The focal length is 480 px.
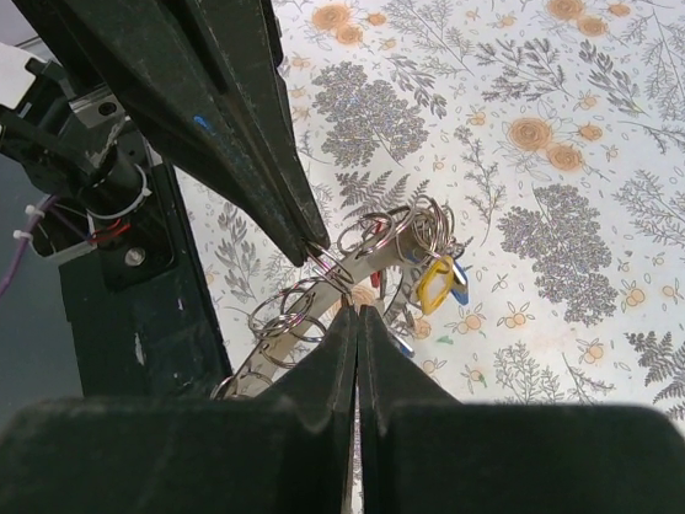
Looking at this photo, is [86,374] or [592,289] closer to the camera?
[592,289]

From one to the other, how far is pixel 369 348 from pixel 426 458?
7.5 centimetres

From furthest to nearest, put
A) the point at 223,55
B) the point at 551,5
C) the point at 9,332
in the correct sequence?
the point at 551,5, the point at 9,332, the point at 223,55

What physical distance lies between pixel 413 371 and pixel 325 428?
0.175ft

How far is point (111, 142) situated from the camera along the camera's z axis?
16.00 inches

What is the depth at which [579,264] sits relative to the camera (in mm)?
392

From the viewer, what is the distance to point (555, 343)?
0.37 m

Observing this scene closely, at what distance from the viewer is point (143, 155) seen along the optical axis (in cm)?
51.4

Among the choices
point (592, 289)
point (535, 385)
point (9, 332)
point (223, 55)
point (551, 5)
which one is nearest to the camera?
point (223, 55)

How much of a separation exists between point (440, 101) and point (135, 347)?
37.3 cm

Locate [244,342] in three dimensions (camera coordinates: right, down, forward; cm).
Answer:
(-8.3, 7.2, 41.3)

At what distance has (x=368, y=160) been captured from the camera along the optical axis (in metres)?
0.47

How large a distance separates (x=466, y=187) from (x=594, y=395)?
20.4 cm

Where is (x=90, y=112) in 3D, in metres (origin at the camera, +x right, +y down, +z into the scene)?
(-0.087, -0.050, 0.170)

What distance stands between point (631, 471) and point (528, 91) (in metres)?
0.51

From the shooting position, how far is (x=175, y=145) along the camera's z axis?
0.16 meters

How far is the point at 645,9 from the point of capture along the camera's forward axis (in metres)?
0.50

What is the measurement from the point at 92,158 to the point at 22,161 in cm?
4.9

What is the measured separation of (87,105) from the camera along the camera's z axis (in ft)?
0.55

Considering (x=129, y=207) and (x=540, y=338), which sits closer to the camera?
(x=540, y=338)

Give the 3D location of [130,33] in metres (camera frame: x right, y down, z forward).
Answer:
(-0.051, -0.054, 0.118)

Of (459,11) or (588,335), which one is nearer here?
(588,335)

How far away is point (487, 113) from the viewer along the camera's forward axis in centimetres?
47.3
